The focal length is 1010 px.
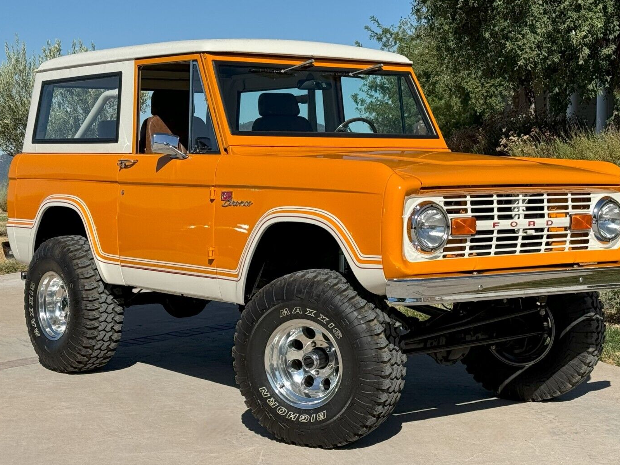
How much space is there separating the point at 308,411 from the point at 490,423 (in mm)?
1246

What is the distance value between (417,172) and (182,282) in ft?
6.45

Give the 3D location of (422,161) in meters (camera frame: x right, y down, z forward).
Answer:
(0.62, -0.39, 5.59)

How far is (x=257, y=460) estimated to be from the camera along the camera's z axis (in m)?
5.24

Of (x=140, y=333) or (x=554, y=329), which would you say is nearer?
(x=554, y=329)

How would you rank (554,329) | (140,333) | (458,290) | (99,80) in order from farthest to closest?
(140,333)
(99,80)
(554,329)
(458,290)

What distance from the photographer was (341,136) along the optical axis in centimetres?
686

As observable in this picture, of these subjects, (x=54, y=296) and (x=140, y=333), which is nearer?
(x=54, y=296)

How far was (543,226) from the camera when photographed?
555 centimetres

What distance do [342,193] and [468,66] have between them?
64.2ft

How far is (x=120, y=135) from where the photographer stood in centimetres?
713

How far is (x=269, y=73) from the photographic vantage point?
669 cm

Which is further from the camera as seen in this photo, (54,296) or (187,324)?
(187,324)

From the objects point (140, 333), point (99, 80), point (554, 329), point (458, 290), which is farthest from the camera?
point (140, 333)

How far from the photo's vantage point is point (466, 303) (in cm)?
629

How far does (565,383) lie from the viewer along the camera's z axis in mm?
6401

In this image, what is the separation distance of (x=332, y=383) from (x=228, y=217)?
1.20 m

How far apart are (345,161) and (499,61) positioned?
18.1m

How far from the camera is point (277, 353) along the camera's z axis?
5.65 meters

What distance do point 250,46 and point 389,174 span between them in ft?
6.51

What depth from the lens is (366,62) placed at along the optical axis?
7170 millimetres

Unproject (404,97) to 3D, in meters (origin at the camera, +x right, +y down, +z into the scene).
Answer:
(0.68, -0.97, 7.23)

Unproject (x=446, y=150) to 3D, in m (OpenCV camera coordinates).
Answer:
(0.95, -0.57, 7.06)
